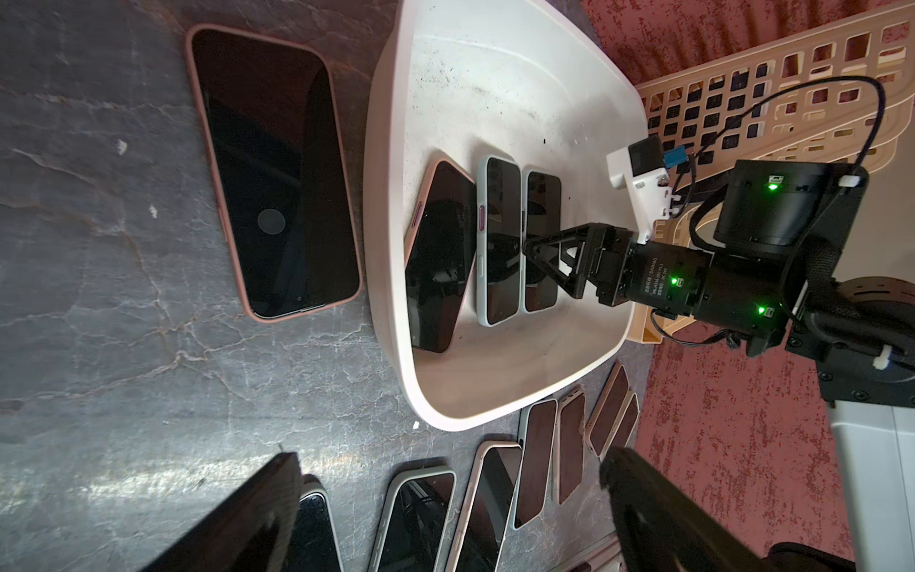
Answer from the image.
How far in front of the end effector tip, along its axis, is the white storage box @ (491, 78)? Use a full sentence.
=> Along the gripper's pointing direction, the white storage box @ (491, 78) lies ahead of the fingertips by 282 mm.
Is the pink-cased phone @ (201, 26) positioned less than 300 mm from the arm's fingertips? Return a boolean.
=> True
Compute the up-down displacement of the white storage box @ (491, 78) from the gripper's pointing axis in the gripper frame. Use a full sentence.
=> In the eye-in-hand camera, the up/down gap between the gripper's aim and the white storage box @ (491, 78) is 113 mm up.
